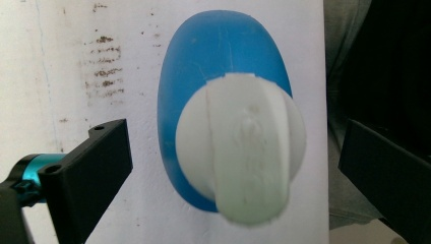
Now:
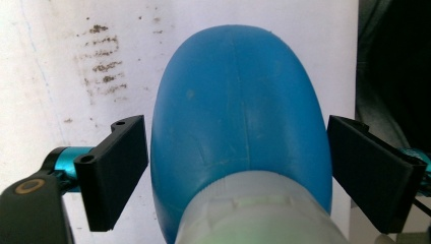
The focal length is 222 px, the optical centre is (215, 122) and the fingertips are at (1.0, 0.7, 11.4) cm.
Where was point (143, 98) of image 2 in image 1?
[138, 102]
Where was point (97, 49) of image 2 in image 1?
[100, 56]
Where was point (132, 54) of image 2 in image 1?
[132, 63]
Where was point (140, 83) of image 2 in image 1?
[137, 89]
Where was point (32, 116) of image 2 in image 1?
[28, 114]
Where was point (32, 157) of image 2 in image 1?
[19, 154]
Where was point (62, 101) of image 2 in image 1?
[61, 101]
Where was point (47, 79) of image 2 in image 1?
[49, 81]
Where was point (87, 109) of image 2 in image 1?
[84, 110]
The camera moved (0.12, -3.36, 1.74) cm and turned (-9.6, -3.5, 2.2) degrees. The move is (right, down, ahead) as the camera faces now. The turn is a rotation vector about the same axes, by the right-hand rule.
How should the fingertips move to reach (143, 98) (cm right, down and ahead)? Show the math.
Same point in image 1: (138, 102)
Lens distortion: small
Corrected for the turn = (138, 102) rotated by (9.6, 3.5, -2.2) degrees = (150, 67)
Shift in y = 67 − 98 = -31 px
Pixels from centre = 67 − 122 = -55 px
Depth = (focal length × move down − pixels from centre × move ahead) / shift = (222 × (-3.36) − (-55) × 1.74) / (-31) = (-745.92 − (-95.7)) / (-31) = -650.22 / (-31) = 21.0 cm
Right of the camera = (x − centre x) × depth / focal length = (143 − 215) × 21.0 / 222 = -6.8 cm
Down from the camera = (y − centre y) × depth / focal length = (98 − 122) × 21.0 / 222 = -2.3 cm
Offset = (right, down, depth) − fingertips = (-6.8, -2.3, 21.0) − (1.0, 0.7, 11.4) = (-7.8, -3.0, 9.6) cm
Between the fingers? no
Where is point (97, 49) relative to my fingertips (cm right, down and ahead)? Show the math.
Same point in image 1: (100, 56)
Lens distortion: small
Corrected for the turn = (100, 56) rotated by (9.6, 3.5, -2.2) degrees = (107, 20)
Shift in y = 20 − 49 = -29 px
Pixels from centre = 20 − 122 = -102 px
Depth = (focal length × move down − pixels from centre × move ahead) / shift = (222 × (-3.36) − (-102) × 1.74) / (-29) = (-745.92 − (-177.48)) / (-29) = -568.44 / (-29) = 19.6 cm
Right of the camera ≈ -10.6 cm
Down from the camera ≈ -6.5 cm
Offset = (right, down, depth) − fingertips = (-10.6, -6.5, 19.6) − (1.0, 0.7, 11.4) = (-11.6, -7.2, 8.2) cm
Between the fingers? no
